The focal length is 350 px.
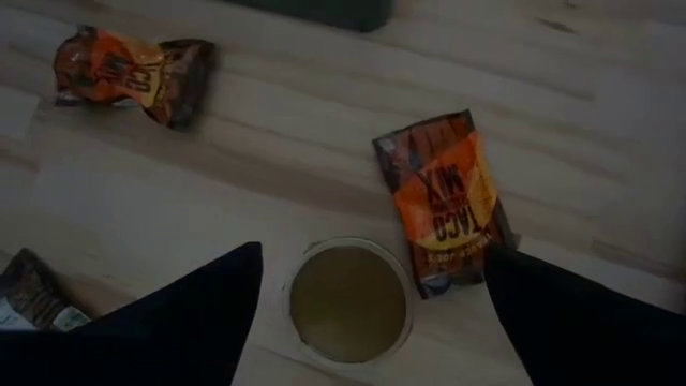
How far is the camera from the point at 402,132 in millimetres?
256

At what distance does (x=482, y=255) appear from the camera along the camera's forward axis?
0.248 meters

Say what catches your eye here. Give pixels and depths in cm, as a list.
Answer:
- orange packet (445, 204): 24.8 cm
- tan-lidded jar (348, 300): 15.4 cm

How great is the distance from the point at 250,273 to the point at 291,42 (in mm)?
245

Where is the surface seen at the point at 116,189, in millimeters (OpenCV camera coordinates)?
(-192, -5, 290)

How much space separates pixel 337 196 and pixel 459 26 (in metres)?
0.166

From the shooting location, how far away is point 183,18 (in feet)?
0.988

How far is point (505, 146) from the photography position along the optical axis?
26.1 cm

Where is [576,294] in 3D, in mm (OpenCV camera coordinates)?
(47, 20, 71)

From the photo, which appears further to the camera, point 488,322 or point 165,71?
point 165,71

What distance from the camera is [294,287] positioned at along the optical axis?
0.157 meters

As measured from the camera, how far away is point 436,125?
25.3cm

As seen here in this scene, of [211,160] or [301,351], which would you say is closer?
[301,351]

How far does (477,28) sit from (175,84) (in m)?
0.242

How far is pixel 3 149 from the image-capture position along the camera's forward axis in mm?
305

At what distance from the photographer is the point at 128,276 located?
0.922 ft

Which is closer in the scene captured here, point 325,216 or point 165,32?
point 325,216

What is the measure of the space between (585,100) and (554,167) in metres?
0.057
